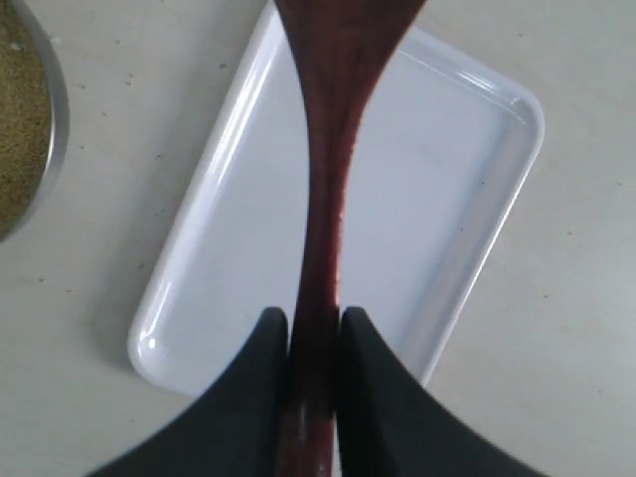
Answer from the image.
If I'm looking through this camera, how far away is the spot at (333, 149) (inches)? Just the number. 3.9
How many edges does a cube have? A cube has twelve edges.
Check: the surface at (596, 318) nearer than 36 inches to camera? yes
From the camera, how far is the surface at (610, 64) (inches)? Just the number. 13.1
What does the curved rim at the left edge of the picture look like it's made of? Shiny metal.
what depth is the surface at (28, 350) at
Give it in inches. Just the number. 11.5
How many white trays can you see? Just one.
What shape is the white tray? It is a rectangle with rounded corners.
